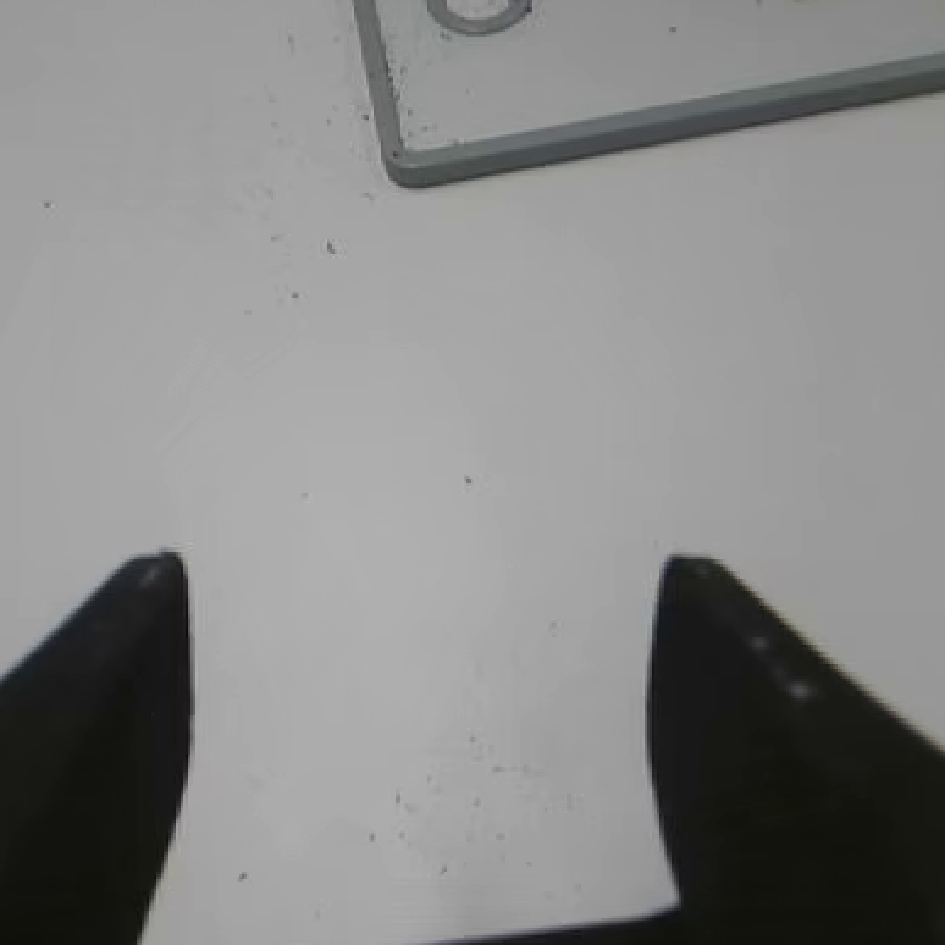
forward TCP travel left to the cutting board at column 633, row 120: 317 mm
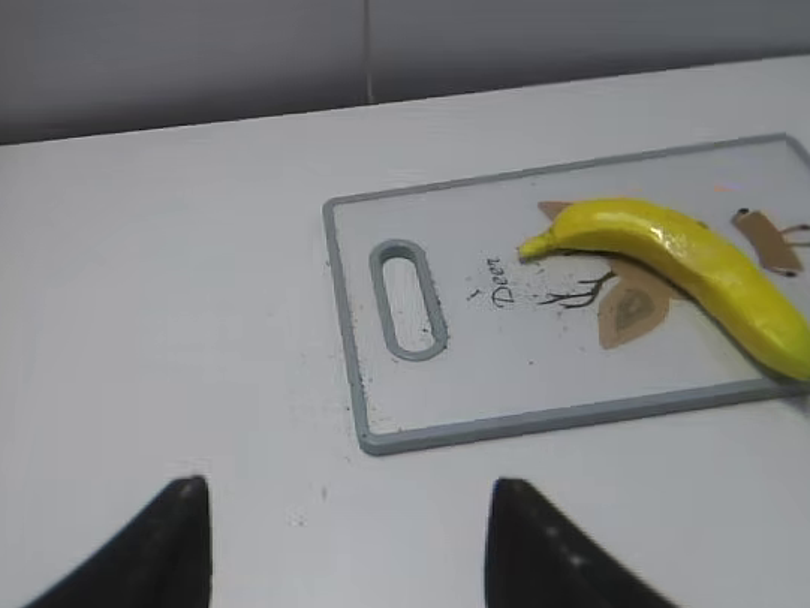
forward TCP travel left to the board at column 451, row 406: 296 mm
